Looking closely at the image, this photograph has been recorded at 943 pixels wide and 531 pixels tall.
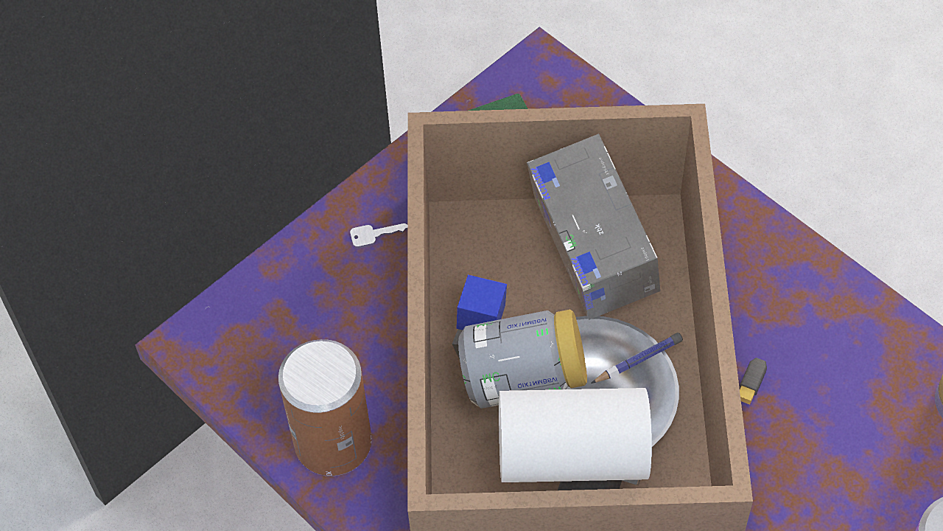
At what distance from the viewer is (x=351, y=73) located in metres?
2.025

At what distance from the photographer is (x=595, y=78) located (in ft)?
5.469

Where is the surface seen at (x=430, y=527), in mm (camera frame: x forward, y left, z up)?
(1317, 31, -201)

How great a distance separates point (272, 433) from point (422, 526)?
0.207m

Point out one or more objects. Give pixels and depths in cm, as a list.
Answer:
- plug (752, 380): 146.8 cm
- key (370, 234): 156.9 cm

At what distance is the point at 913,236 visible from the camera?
95.60 inches

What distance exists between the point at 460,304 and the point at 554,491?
0.196 metres

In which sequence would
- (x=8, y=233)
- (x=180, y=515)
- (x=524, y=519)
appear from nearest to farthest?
(x=524, y=519) → (x=8, y=233) → (x=180, y=515)

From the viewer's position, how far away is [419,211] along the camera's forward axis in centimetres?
144.0

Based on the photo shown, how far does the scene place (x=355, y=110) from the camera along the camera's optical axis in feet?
6.833

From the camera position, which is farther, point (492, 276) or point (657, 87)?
point (657, 87)

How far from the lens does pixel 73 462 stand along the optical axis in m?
2.265

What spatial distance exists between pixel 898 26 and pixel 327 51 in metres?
1.075

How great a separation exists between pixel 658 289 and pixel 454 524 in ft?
0.960

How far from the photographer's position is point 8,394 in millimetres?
2323

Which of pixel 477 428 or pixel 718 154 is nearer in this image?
pixel 477 428

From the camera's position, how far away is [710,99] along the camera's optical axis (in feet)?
8.431

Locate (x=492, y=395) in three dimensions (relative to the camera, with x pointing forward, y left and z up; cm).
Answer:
(137.1, -1.7, -10.4)
